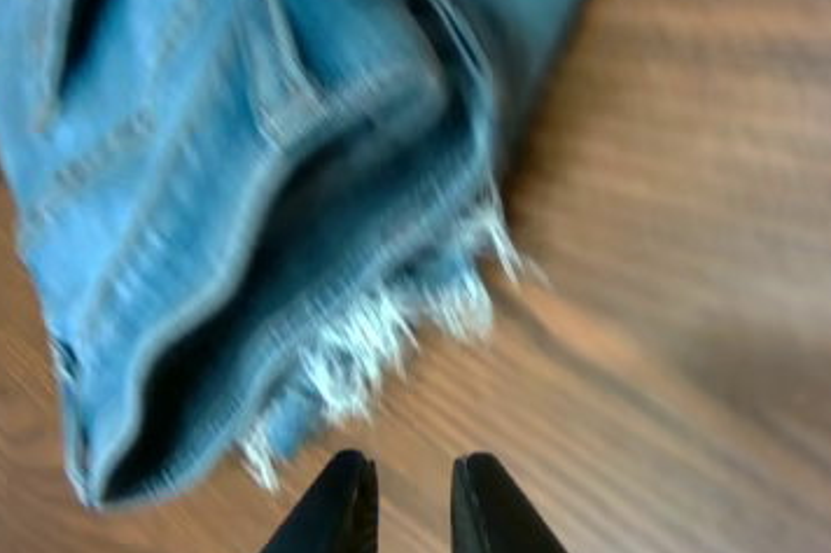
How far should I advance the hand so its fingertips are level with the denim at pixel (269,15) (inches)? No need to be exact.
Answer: 4in
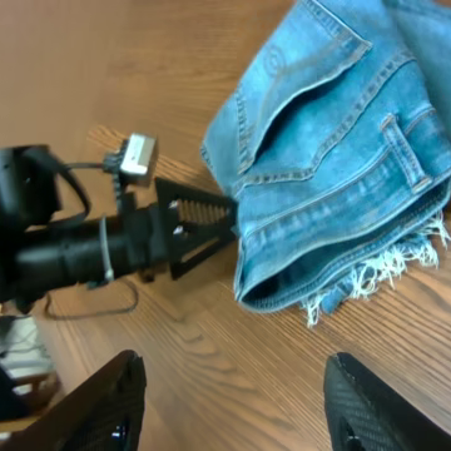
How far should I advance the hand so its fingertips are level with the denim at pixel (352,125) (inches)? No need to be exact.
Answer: 8in
